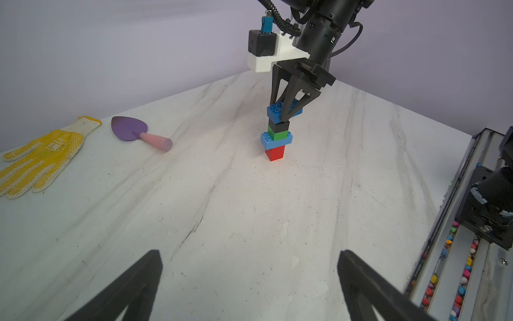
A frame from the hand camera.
Q1. How far are the gripper fingertips from the green brick at x=282, y=135 (centimetres)?
A1. 30.2 cm.

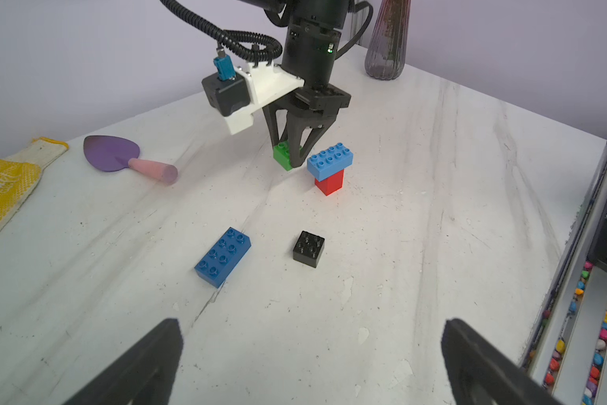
Q2. How far are the gripper fingertips from the blue lego brick at x=231, y=248 (centimetres)?
A2. 26.1 cm.

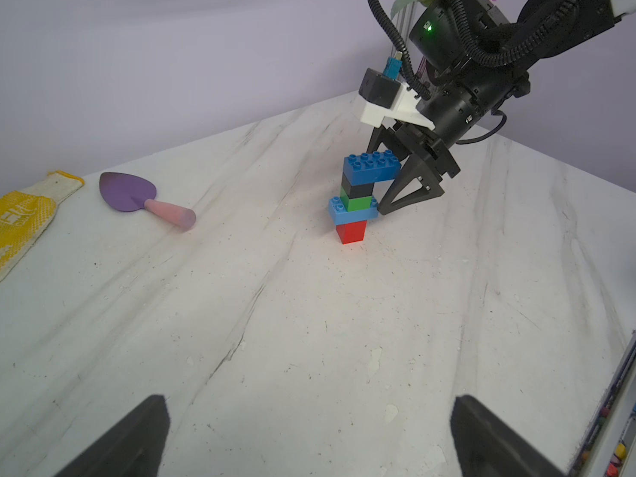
Q3. How far are the gripper fingertips from the lego at x=367, y=168 (centimetres)?
A3. 30.2 cm.

